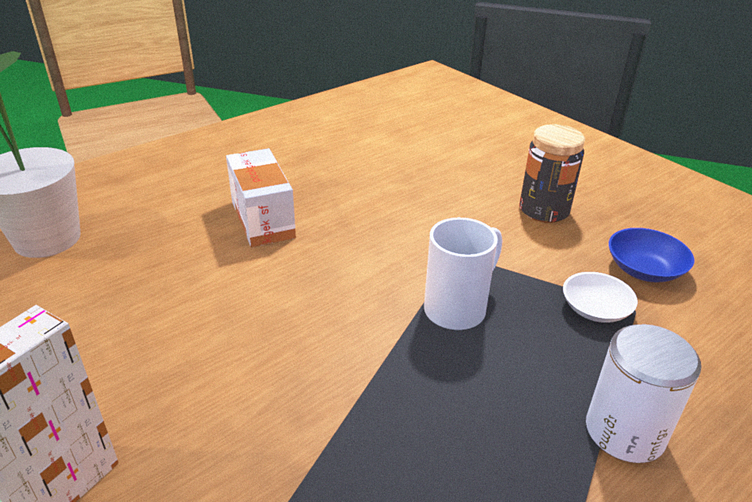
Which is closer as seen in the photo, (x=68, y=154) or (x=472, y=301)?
(x=472, y=301)

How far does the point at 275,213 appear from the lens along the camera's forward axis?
2.733ft

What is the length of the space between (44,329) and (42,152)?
1.446 feet

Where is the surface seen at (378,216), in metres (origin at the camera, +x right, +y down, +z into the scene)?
(0.004, -0.048, 0.914)

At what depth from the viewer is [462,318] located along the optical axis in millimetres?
717

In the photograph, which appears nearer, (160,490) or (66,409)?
(66,409)

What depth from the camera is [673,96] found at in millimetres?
2651

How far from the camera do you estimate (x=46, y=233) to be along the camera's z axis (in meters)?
0.802

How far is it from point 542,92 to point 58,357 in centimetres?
147.0

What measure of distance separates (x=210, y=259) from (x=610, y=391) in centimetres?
50.7

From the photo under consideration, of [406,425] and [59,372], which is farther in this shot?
[406,425]

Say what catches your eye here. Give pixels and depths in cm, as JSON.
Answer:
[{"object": "can", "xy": [641, 392], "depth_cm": 53.6}]

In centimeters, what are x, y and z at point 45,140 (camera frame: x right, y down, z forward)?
(-143.4, -47.8, 279.8)

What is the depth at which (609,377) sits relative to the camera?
0.562 metres

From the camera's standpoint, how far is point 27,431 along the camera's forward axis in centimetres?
48.0

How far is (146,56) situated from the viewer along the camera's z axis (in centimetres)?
196.7

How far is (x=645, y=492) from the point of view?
569 mm

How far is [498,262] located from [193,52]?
109.73 inches
